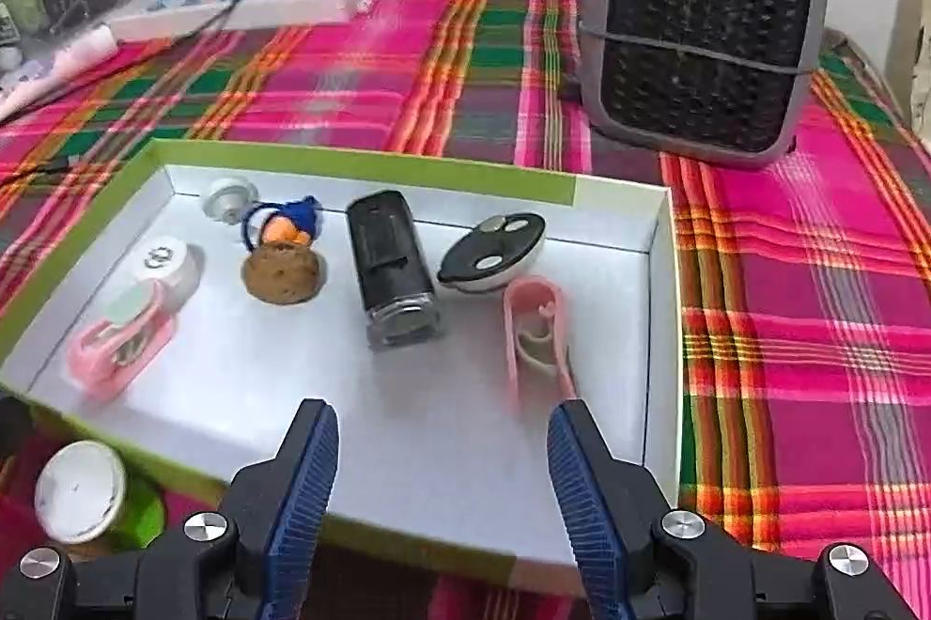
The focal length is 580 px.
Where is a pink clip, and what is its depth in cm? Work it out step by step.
Position in the image: (533, 302)
Opposite edges: (507, 342), (566, 335)
Size in the image = √((566 − 507)² + (342 − 335)²) = 59 px
Real size ≈ 2.0 cm
Distance from the camera = focal length × real size ÷ size in the image = 580 × 2.0 ÷ 59 = 19.7 cm
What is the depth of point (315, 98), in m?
0.342
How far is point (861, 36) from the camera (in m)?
0.485
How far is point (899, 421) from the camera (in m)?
0.166
